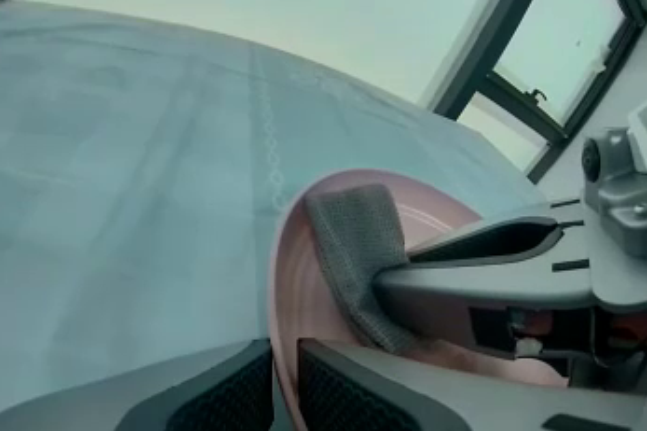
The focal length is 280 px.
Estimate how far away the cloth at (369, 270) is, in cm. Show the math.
Real span ≈ 4.7 cm
Opposite edges: (327, 281), (408, 261)
Apparent span = √((408 − 327)² + (281 − 261)²) = 83 px
Distance from the camera = focal length × real span / apparent span = 280 × 4.7 / 83 = 15.9 cm
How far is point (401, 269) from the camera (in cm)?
13.8
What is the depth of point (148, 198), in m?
0.160
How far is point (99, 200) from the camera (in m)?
0.146
